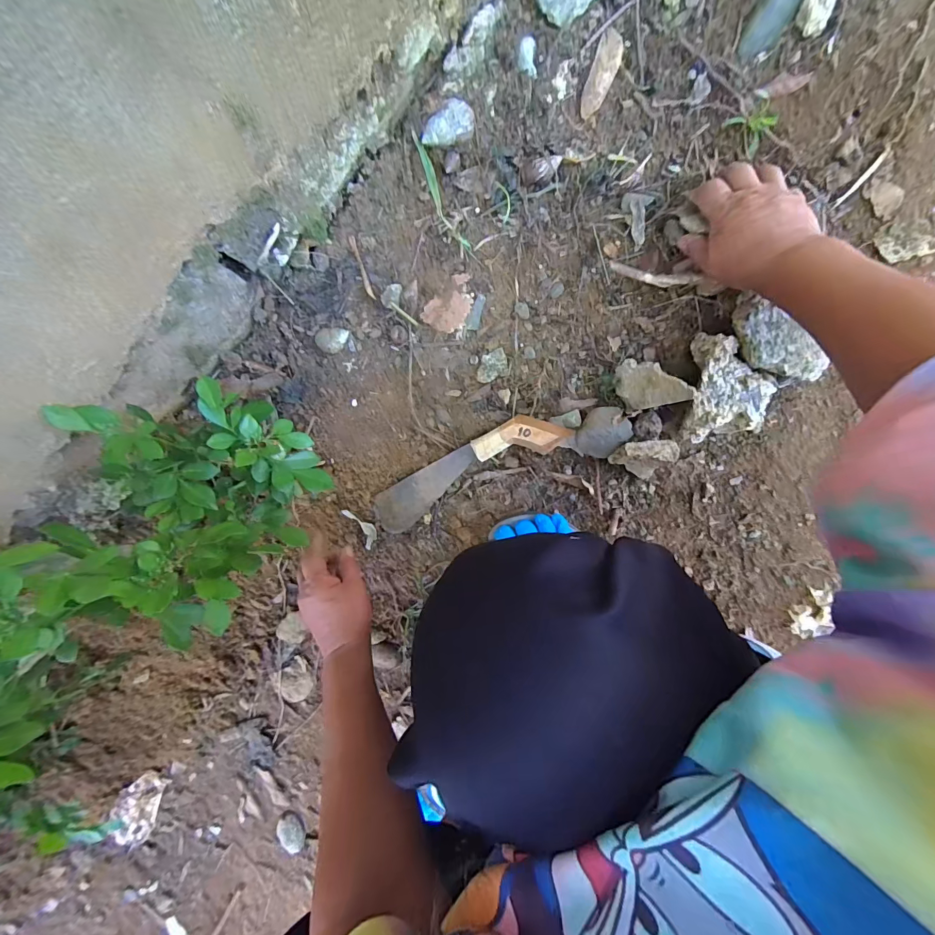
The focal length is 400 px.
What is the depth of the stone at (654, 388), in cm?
45.4
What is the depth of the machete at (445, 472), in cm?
52.5
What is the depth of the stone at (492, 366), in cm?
50.3
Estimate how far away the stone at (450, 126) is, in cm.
44.2
